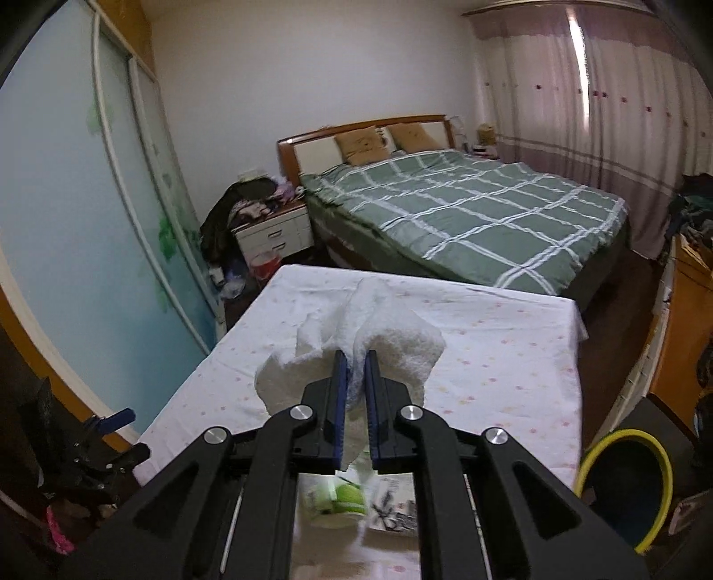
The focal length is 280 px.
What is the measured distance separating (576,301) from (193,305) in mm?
1938

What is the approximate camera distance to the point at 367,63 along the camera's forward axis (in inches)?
78.08

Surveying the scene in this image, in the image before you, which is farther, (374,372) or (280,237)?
(280,237)

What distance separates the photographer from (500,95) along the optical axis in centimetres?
225.2

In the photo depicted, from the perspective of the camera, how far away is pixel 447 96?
2.451 metres

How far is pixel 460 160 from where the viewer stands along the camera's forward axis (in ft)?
7.283

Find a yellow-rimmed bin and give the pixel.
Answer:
(624, 482)

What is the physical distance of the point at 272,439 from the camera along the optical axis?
0.065m

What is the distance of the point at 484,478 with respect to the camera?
56 mm

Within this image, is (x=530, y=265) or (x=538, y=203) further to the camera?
(x=538, y=203)

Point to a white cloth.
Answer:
(357, 329)

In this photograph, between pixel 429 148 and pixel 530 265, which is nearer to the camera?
pixel 530 265

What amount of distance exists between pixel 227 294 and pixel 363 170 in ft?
4.794

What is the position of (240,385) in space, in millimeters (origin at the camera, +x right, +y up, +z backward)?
(-185, -152, -404)

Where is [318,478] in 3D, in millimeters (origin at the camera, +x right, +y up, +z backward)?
(-33, -179, -219)

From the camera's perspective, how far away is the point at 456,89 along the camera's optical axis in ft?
8.020

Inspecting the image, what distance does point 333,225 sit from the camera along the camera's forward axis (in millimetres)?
1714

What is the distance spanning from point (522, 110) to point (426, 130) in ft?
3.993

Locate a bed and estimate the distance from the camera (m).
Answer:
(468,209), 1.280 m

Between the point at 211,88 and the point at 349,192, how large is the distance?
155.6 centimetres
